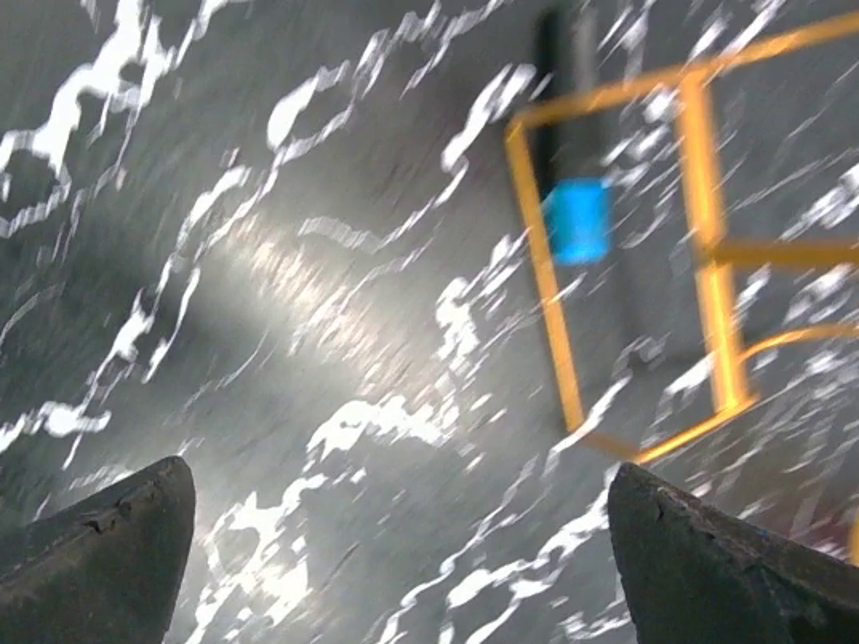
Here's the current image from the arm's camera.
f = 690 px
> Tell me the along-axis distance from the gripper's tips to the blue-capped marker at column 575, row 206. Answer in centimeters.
17.1 cm
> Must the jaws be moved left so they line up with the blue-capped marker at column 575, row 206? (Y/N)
N
